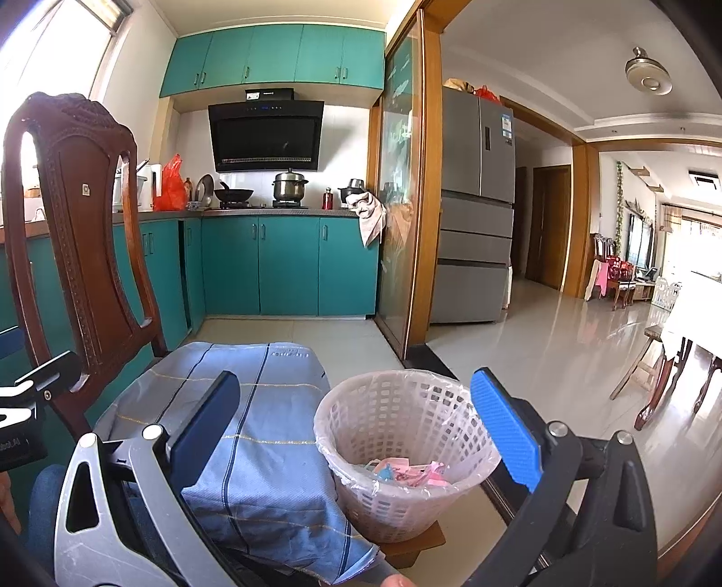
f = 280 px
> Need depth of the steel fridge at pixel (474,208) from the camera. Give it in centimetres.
Around 182.5 centimetres
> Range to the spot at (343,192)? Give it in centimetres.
Around 215.2 centimetres
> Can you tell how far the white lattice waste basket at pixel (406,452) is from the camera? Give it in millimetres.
Around 505 millimetres
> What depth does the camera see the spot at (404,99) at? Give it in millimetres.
Around 1384 millimetres
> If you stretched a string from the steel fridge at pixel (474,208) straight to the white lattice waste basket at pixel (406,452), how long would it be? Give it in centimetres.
Around 178.5 centimetres
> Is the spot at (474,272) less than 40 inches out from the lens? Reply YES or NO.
NO
